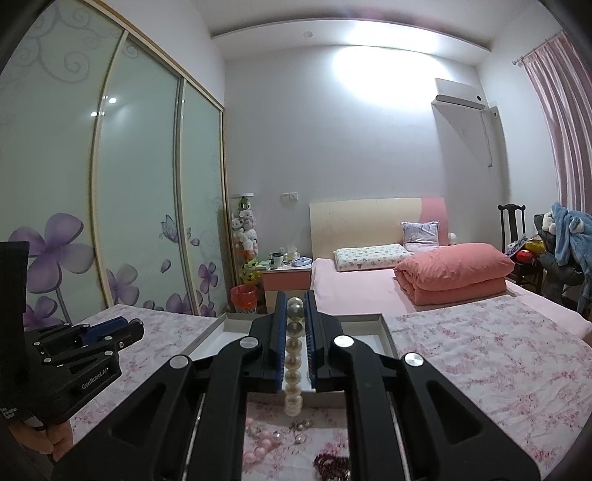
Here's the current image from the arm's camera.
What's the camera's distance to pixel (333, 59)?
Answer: 204.3 centimeters
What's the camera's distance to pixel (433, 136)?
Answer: 202.2 centimeters
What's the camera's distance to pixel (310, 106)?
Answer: 215.6 centimeters
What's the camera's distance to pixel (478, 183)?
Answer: 199.7 centimeters
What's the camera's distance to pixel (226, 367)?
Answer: 6.4 centimeters
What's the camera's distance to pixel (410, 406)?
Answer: 4.9 centimeters
